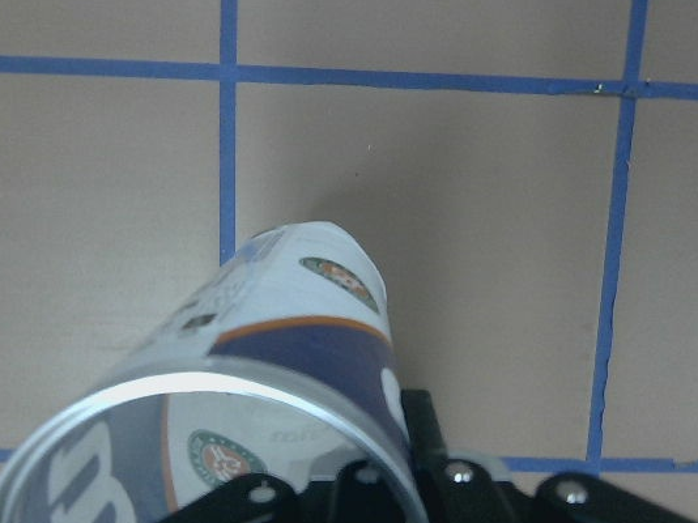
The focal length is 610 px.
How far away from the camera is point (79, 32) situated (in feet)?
1.16

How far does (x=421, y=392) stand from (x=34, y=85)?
1.019 ft

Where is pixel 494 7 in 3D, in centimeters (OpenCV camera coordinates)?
(8.4, -14.7, 35.7)

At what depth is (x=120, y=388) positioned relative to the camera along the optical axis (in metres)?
0.12

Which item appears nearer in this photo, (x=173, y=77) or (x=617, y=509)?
(x=617, y=509)

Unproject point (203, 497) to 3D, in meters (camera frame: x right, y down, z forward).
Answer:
(-0.025, 0.041, 0.105)

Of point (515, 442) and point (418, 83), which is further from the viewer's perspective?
point (515, 442)

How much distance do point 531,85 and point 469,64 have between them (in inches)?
1.52

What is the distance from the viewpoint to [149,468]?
175 mm

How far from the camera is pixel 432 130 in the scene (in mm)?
365

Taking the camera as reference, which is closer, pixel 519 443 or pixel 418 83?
pixel 418 83

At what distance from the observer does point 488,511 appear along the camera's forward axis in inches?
3.91

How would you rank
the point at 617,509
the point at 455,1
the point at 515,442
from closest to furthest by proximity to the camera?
the point at 617,509 → the point at 455,1 → the point at 515,442

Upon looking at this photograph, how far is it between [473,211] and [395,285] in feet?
0.21

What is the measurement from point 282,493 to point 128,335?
11.49 inches

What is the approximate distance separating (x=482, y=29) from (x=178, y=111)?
184mm

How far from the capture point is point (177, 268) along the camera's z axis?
0.37 metres

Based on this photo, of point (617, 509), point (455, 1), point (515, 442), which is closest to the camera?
point (617, 509)

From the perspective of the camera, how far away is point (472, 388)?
38.3cm

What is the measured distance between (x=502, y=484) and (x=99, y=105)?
330 mm

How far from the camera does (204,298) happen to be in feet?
0.56

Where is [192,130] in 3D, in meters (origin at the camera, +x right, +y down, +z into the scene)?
(-0.091, -0.077, 0.362)

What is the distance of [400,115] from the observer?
36.3 cm
